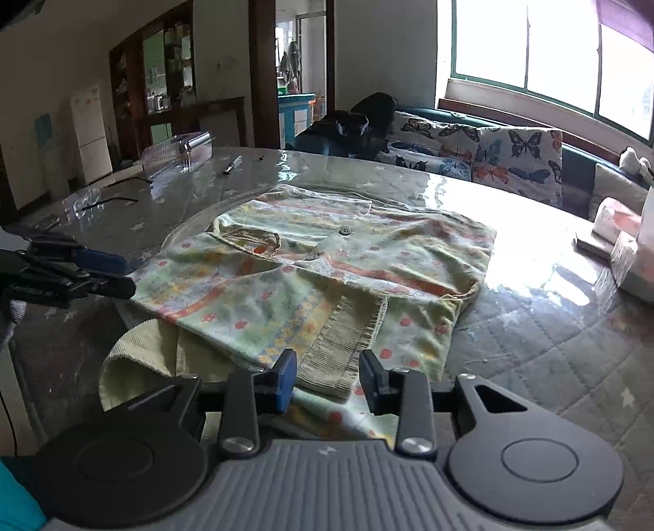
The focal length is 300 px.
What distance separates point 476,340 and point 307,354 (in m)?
0.132

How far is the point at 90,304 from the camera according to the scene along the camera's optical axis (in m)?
0.246

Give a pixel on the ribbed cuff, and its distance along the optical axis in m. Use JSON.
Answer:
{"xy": [348, 347], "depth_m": 0.203}

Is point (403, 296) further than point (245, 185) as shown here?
No

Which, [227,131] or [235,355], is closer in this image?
[235,355]

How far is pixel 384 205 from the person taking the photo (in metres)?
0.419

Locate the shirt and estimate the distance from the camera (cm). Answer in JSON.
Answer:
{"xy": [311, 269], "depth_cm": 27.9}

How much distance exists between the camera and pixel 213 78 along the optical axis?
2408 mm

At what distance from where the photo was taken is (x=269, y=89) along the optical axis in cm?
238.1

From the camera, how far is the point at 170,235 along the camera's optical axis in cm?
35.7

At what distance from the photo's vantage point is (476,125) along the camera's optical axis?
1.584 m

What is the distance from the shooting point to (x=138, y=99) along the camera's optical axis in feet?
10.968

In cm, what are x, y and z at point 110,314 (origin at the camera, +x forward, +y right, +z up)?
(23.7, -20.8, -3.0)

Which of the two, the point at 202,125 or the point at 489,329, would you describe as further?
the point at 202,125

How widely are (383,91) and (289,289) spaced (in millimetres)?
2175

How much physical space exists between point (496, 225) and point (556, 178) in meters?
1.583

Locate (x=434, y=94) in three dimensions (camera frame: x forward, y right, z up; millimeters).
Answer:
(1698, 735, 1298)

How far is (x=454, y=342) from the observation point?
8.45 inches

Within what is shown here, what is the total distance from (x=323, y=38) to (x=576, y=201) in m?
3.997
